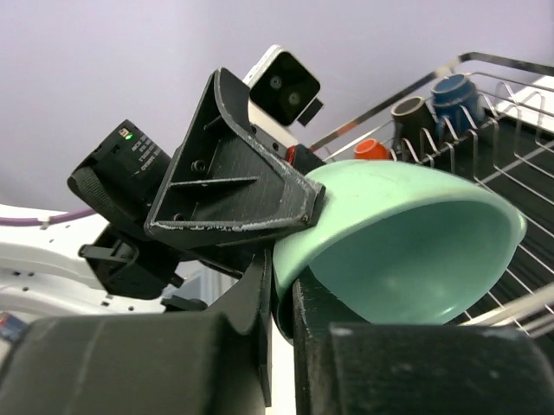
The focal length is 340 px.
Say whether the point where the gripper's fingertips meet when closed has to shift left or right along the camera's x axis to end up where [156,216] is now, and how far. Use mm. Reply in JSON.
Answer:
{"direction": "left", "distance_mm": 54}

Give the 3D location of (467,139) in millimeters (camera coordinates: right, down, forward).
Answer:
(275, -110, 507)

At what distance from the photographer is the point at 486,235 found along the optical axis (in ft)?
0.441

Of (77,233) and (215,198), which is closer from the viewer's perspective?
(215,198)

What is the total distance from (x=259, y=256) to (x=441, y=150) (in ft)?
1.503

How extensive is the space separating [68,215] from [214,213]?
250 millimetres

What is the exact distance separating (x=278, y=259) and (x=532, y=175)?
0.431 m

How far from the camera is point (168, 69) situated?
0.536 m

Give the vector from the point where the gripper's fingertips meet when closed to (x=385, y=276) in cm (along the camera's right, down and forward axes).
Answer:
(5.1, 1.3, 1.7)

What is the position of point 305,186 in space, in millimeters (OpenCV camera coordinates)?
(7, -9, 115)

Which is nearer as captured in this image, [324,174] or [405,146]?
[324,174]

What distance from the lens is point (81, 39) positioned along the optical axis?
1.617 feet

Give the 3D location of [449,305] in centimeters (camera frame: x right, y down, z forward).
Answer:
(7.5, 4.2, 15.2)

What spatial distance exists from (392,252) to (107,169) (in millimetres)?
186

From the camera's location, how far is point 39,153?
0.571 m

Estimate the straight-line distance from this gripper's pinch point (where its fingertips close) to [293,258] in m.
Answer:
0.040

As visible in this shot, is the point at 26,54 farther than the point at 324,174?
Yes

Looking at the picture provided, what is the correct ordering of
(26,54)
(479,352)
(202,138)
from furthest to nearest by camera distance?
(26,54) > (202,138) > (479,352)

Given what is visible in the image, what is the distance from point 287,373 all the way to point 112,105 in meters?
0.493

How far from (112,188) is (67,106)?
410 mm

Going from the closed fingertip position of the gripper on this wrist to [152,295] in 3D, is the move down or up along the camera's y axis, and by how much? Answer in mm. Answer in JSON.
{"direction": "down", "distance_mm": 58}

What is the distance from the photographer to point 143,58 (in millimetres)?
521

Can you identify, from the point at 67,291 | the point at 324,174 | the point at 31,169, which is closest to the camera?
the point at 324,174

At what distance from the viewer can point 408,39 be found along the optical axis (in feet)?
1.885

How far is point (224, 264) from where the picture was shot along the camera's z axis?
17.0 centimetres

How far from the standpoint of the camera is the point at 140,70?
52.9 cm

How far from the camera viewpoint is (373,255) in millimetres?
165
